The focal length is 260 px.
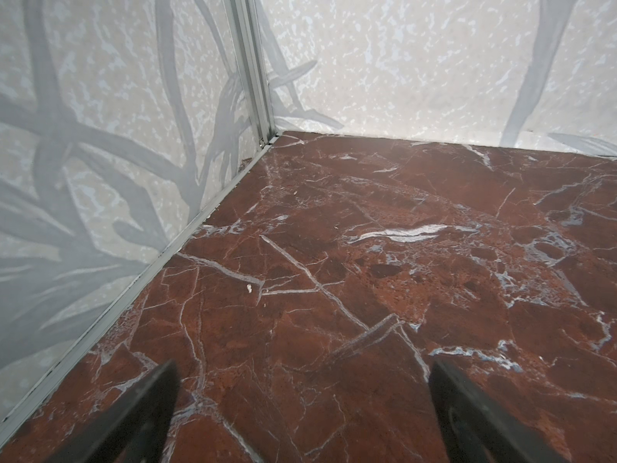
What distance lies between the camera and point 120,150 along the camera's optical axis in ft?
0.907

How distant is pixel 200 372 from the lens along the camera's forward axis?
0.610 feet

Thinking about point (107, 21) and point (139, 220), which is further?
point (139, 220)

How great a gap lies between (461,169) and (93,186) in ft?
1.354

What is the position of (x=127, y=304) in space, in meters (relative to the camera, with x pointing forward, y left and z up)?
(0.233, 0.164, -0.061)

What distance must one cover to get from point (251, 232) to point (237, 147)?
0.743ft

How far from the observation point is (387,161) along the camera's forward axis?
35.2 cm

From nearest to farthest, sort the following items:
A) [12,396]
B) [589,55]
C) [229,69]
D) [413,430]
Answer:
[413,430], [12,396], [589,55], [229,69]

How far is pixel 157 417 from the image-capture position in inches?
3.25

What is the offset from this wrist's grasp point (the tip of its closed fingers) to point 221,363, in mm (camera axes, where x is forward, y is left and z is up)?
(95, 61, -40)

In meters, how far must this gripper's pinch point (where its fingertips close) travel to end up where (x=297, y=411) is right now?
0.090

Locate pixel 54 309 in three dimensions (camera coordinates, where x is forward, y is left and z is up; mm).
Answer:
(243, 243, -69)

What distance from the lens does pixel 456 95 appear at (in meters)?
0.366

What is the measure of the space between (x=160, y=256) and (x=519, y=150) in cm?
48.7

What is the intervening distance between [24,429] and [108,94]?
267 millimetres

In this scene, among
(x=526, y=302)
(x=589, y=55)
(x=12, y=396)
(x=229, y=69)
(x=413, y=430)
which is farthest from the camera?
(x=229, y=69)

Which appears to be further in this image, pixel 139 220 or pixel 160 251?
pixel 160 251

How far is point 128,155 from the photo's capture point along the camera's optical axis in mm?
286

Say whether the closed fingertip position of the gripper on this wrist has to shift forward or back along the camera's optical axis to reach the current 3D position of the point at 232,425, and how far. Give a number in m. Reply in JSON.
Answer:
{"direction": "forward", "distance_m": 0.069}

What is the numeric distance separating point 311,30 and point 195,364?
42.1cm

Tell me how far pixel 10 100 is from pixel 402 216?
349 millimetres

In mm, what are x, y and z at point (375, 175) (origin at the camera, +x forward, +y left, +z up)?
(334, -85, 67)

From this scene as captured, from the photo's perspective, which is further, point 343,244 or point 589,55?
point 589,55

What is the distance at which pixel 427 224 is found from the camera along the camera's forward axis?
26.6cm

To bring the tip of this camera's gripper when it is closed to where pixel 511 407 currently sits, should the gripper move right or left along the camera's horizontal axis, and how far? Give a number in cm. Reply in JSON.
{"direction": "right", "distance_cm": 12.3}

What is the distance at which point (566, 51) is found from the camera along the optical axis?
0.303 metres

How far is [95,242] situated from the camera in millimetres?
268
